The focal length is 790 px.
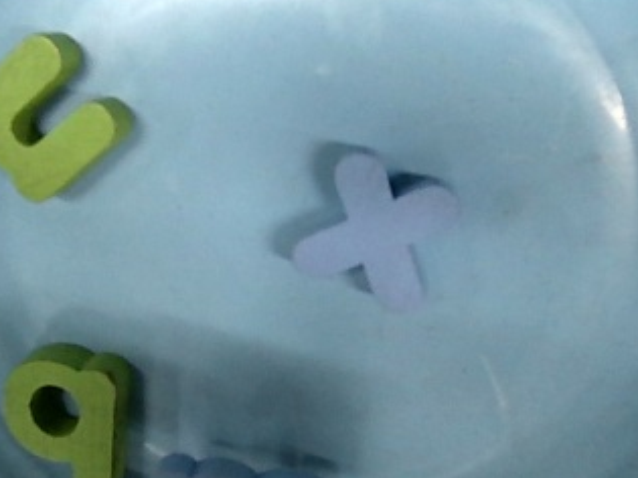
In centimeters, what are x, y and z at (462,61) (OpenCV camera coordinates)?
(2.5, -3.0, 13.7)

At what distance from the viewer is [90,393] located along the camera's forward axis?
0.502 feet

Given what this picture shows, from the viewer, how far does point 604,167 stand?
140mm

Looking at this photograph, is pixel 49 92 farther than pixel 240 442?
No

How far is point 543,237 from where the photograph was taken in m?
0.145

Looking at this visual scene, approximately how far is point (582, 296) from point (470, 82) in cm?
4.5

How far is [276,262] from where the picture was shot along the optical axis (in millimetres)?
150

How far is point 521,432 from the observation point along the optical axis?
0.156 m

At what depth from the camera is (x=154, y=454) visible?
0.541 ft

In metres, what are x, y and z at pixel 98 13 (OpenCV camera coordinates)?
(-0.039, -0.040, 0.138)

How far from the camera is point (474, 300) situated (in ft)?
0.491

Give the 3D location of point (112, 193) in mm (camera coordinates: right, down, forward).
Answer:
(-39, -9, 148)

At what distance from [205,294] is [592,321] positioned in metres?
0.074

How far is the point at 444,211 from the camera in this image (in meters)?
0.137

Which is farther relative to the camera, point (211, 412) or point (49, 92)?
point (211, 412)

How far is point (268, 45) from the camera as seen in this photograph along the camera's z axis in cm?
13.8

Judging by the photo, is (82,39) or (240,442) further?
(240,442)

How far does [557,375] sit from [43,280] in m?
0.103

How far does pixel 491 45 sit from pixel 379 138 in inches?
0.96

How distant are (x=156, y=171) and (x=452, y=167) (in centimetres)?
5.4
